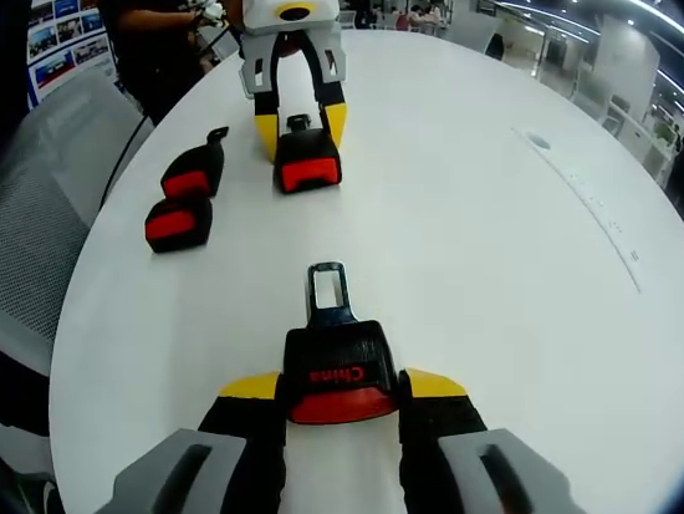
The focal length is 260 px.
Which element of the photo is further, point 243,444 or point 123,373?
point 123,373

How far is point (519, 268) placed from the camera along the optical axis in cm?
15.6

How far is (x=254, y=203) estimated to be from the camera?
19.9 centimetres

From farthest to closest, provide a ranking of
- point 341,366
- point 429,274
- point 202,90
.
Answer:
1. point 202,90
2. point 429,274
3. point 341,366

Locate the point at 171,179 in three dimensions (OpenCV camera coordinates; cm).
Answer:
(-14.5, -6.7, 18.4)

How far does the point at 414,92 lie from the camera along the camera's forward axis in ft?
1.168

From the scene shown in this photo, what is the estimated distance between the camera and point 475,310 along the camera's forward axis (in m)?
0.139

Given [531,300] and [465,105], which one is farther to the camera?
[465,105]

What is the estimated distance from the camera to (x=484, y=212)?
18.8cm

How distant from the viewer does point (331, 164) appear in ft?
0.637

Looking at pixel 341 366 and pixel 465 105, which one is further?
pixel 465 105

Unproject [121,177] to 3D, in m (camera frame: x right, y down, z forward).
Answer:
(-0.306, -0.114, 0.258)

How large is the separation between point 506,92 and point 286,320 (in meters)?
0.655

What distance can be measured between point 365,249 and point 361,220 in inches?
0.99

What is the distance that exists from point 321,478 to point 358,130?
30.2 centimetres

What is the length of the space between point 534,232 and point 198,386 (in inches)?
10.29

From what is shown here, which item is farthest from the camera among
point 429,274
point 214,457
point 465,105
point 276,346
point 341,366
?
point 465,105

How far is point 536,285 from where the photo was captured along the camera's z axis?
147 millimetres

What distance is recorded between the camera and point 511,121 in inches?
12.39

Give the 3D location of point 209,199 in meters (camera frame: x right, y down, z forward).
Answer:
(-0.115, -0.051, 0.206)

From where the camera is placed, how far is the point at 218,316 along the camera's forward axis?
0.141 m

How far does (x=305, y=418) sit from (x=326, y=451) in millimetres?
26

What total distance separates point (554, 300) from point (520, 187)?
12.5 cm
